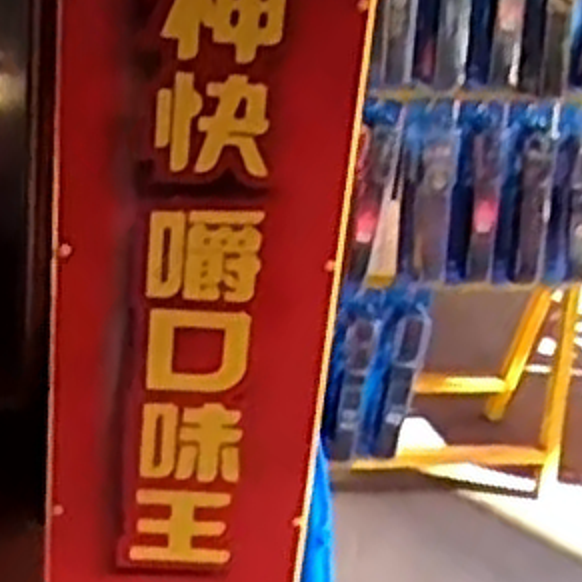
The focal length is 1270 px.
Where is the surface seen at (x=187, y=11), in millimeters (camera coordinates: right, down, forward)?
(-103, -279, 1245)

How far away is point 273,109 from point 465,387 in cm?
171.9

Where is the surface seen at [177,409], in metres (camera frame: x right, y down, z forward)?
(-0.130, 0.134, 1.445)

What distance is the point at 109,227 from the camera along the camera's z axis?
1335mm

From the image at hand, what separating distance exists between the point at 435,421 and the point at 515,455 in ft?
0.586

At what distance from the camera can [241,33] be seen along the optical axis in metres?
1.262

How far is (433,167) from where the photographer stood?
7.878 ft

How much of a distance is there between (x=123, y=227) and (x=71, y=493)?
14.20 inches

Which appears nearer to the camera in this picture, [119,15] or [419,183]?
[119,15]

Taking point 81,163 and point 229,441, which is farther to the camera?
point 229,441

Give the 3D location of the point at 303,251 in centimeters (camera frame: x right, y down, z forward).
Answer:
(1.3, -4.3, 135.4)

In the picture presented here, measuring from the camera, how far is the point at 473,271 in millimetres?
2494

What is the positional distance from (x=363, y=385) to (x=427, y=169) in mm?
422

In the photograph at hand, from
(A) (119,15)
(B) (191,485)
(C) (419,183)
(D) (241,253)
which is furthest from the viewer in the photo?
(C) (419,183)

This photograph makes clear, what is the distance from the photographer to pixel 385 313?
2.387 m

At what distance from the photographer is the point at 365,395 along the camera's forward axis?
241.0 centimetres

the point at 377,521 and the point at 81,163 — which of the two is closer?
the point at 81,163

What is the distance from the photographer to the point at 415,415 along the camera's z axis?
2.703 m

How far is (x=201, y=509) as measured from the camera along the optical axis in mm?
1524

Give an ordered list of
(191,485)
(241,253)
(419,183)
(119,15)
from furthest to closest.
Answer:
(419,183) → (191,485) → (241,253) → (119,15)

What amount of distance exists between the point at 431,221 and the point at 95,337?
1.142m

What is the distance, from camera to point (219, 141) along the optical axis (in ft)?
4.251

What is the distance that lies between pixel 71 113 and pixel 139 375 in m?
0.315
